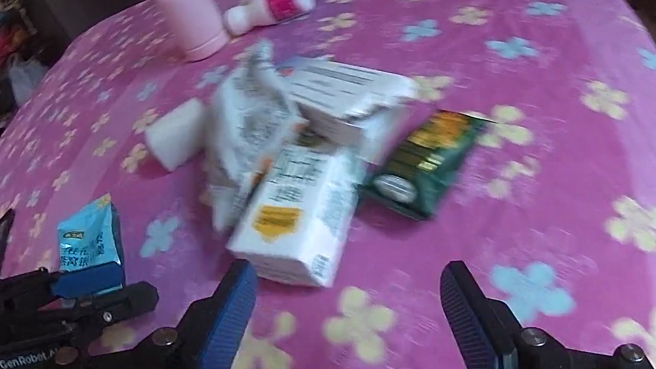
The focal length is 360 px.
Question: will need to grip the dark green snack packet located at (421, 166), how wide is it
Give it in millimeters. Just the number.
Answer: 39

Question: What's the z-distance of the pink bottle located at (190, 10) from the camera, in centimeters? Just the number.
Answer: 38.8

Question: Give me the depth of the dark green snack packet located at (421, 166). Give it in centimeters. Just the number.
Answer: 20.5

